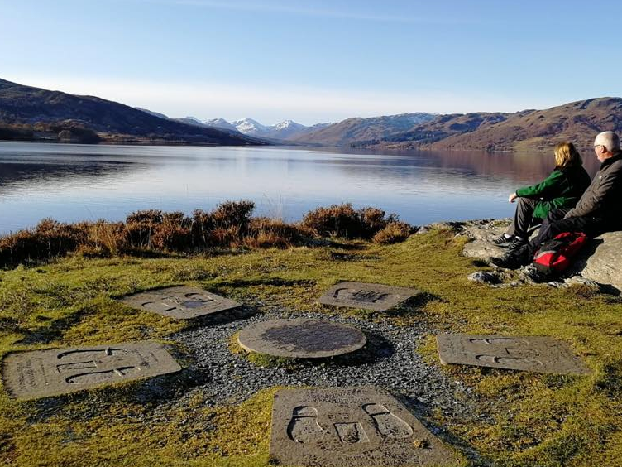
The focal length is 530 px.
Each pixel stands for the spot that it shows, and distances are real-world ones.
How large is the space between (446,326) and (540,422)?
7.85 ft

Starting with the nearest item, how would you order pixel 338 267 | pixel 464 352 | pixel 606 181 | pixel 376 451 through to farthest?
1. pixel 376 451
2. pixel 464 352
3. pixel 606 181
4. pixel 338 267

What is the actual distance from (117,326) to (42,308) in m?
1.19

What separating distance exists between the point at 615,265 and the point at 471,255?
301cm

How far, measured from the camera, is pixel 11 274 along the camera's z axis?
8.75 m

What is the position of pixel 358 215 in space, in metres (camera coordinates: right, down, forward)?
(1.44, -0.54, 16.00)

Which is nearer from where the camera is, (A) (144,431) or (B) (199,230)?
(A) (144,431)

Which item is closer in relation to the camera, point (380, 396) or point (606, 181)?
point (380, 396)

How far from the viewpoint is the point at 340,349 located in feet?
17.9

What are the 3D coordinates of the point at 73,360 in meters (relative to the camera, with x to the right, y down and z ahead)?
(-2.21, 1.18, 5.05)

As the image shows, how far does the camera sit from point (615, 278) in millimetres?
7448

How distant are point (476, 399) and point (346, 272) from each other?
493cm

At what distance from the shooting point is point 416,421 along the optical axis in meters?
3.99

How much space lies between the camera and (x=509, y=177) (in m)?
51.7

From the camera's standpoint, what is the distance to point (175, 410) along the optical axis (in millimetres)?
4239

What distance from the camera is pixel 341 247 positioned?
12859mm

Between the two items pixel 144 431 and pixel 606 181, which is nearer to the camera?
pixel 144 431

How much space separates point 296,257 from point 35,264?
4.84 m

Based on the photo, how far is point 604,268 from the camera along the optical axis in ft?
25.2

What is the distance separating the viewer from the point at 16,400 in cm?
422

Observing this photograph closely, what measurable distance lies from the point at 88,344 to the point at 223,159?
66178 millimetres

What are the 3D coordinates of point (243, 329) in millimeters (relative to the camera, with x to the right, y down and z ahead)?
(-760, 1079, 6105)

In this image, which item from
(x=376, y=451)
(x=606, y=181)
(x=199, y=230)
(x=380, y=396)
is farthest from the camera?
(x=199, y=230)
